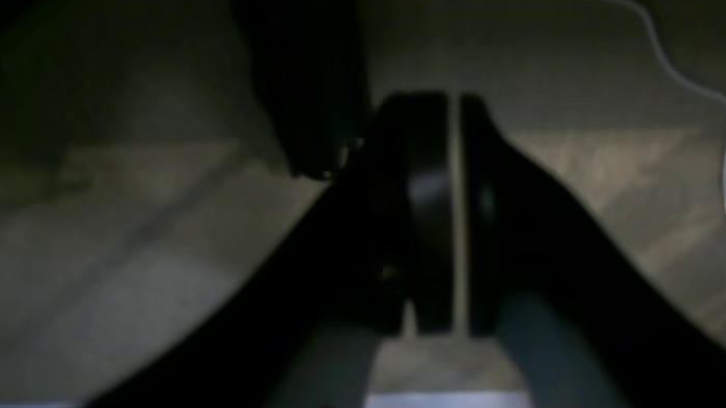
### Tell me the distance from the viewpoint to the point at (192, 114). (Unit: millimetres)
650 millimetres.

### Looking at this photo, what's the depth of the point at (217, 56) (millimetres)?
602 millimetres.

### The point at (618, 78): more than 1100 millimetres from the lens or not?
No.

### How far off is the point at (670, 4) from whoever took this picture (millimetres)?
516 millimetres.

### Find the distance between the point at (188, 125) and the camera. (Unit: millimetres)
661 millimetres.

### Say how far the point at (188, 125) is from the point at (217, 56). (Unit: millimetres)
96 millimetres.

